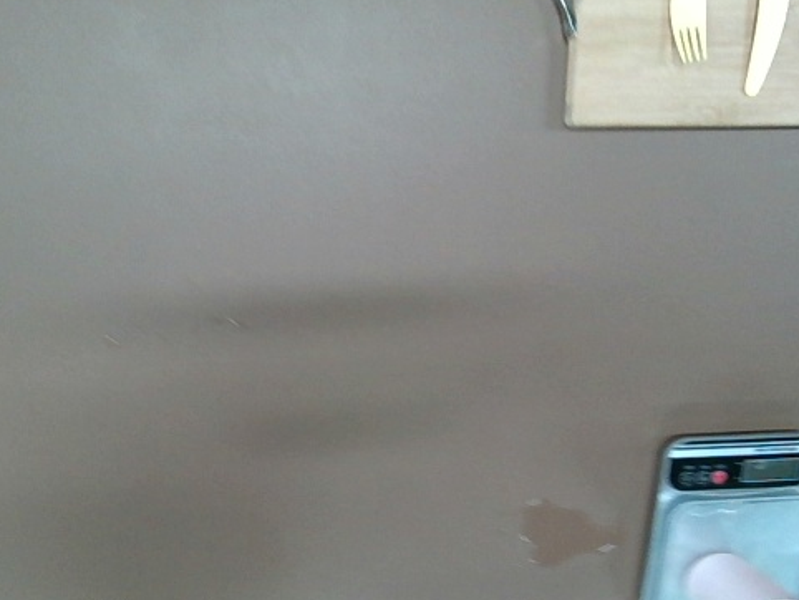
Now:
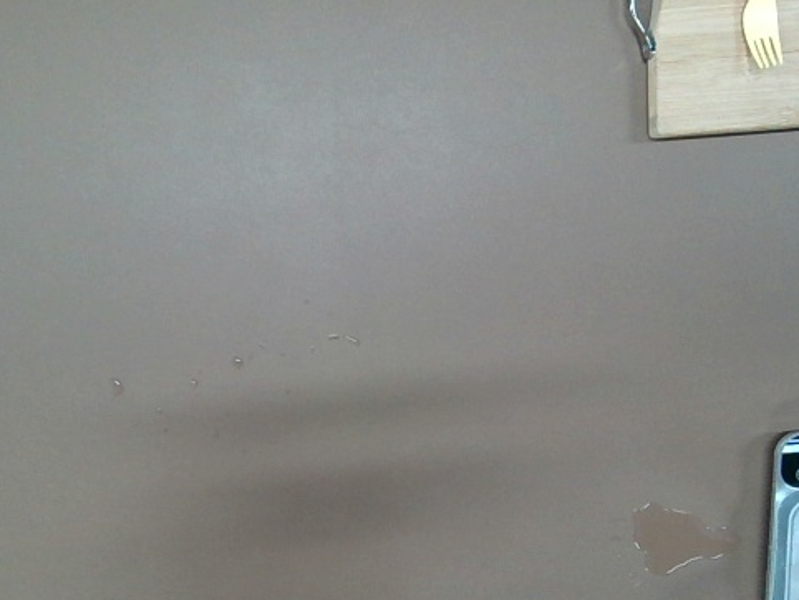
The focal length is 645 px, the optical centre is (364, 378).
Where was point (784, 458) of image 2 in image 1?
[671, 462]
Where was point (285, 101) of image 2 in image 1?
[166, 55]
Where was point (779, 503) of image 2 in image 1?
[663, 504]
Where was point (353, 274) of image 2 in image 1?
[241, 254]
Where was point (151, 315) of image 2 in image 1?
[16, 287]
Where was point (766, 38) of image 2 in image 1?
[692, 29]
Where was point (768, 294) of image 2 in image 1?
[671, 298]
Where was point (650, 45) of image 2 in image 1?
[572, 24]
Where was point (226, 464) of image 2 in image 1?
[102, 447]
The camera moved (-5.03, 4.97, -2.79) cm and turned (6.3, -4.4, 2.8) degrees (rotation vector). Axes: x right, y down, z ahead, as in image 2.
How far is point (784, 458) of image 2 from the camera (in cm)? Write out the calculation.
Same point in image 1: (671, 462)
Lens distortion: small
With the camera's turn undone = (671, 462) rotated by (-6.3, 4.4, -2.8) degrees = (747, 523)
Parallax in y = 523 - 458 = 65 px
Pixels from centre = 523 - 378 = 145 px
Depth = (focal length * move down - pixels from centre * move ahead) / parallax = (645 * 4.97 - 145 * (-2.79)) / 65 = (3205.65 - (-404.55)) / 65 = 3610.2 / 65 = 55.5 cm
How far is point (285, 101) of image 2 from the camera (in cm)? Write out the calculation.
Same point in image 1: (166, 55)
Lens distortion: small
With the camera's turn undone = (166, 55) rotated by (-6.3, 4.4, -2.8) degrees = (214, 153)
Parallax in x = 214 - 285 = -71 px
Pixels from centre = 214 - 364 = -150 px
Depth = (focal length * move right - pixels from centre * move ahead) / parallax = (645 * (-5.03) - (-150) * (-2.79)) / (-71) = (-3244.35 - 418.5) / (-71) = -3662.85 / (-71) = 51.6 cm
